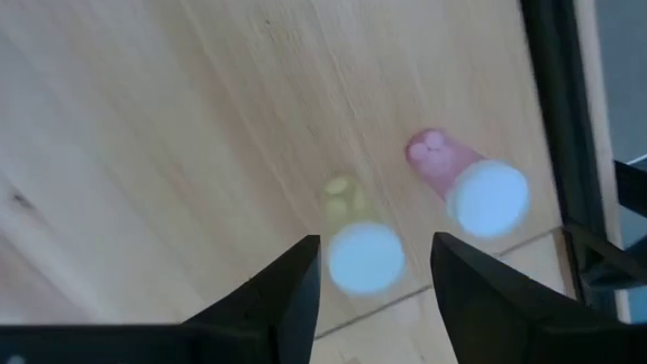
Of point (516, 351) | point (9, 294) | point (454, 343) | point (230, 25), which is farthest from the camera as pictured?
point (9, 294)

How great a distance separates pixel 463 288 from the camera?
8.0 centimetres

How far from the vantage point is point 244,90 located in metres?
0.157

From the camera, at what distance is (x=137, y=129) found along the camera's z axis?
15.8 cm

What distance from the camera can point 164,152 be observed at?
0.536 feet

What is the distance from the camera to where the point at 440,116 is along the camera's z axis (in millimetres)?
171

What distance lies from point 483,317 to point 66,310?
0.270 metres

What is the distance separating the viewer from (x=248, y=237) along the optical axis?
185 millimetres

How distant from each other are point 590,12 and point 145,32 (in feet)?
0.746

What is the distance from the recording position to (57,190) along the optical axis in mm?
212

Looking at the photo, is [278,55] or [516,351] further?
[278,55]

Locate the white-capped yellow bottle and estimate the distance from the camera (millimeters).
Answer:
(364, 256), 122 millimeters

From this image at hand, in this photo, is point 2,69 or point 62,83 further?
point 2,69

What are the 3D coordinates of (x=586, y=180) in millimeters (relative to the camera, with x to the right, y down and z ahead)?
(170, -1, 224)

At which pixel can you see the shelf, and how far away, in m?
(147,129), 0.159 m

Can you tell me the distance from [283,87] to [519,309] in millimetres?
127

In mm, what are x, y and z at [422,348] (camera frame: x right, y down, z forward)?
(84, 140, 298)

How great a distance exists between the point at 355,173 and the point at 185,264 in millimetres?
136

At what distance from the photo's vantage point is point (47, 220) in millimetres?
218

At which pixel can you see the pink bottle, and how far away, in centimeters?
[486, 197], 11.7 centimeters
